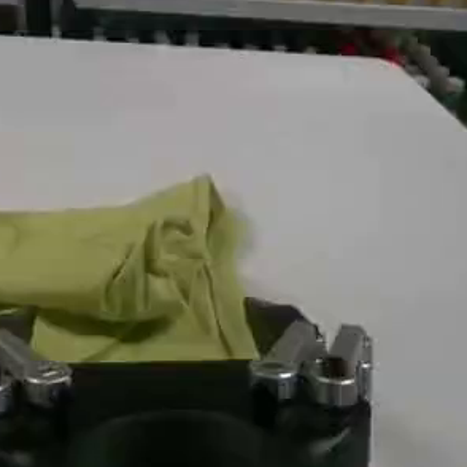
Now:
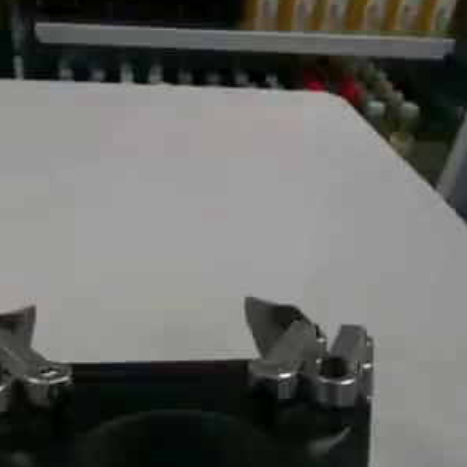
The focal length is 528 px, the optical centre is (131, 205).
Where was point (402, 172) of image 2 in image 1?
[461, 140]
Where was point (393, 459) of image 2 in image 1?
[465, 419]
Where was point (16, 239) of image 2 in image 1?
[71, 192]
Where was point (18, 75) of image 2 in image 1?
[55, 40]
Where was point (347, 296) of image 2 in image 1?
[409, 259]
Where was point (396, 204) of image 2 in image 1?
[456, 171]
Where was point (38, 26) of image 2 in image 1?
out of view
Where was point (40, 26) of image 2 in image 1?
out of view
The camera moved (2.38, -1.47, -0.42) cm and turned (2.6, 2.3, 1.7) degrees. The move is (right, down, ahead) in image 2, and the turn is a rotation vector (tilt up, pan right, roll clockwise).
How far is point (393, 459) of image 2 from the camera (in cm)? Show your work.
Match in image 1: (465, 419)
Lens distortion: small
Corrected for the turn = (465, 419) rotated by (-2.6, -2.3, -1.7) degrees = (448, 432)
Parallax in x = 448 - 393 = 55 px
Pixels from centre = 448 - 131 = 317 px
Depth = (focal length · move right - pixels from centre · move ahead) / parallax = (528 · 2.38 - 317 · (-0.42)) / 55 = (1256.64 - (-133.14)) / 55 = 1389.78 / 55 = 25.3 cm
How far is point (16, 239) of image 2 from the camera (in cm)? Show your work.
Match in image 1: (71, 192)
Lens distortion: small
Corrected for the turn = (71, 192) rotated by (-2.6, -2.3, -1.7) degrees = (49, 218)
Parallax in x = 49 - 16 = 33 px
Pixels from centre = 49 - 131 = -82 px
Depth = (focal length · move right - pixels from centre · move ahead) / parallax = (528 · 2.38 - (-82) · (-0.42)) / 33 = (1256.64 - 34.44) / 33 = 1222.2 / 33 = 37.0 cm
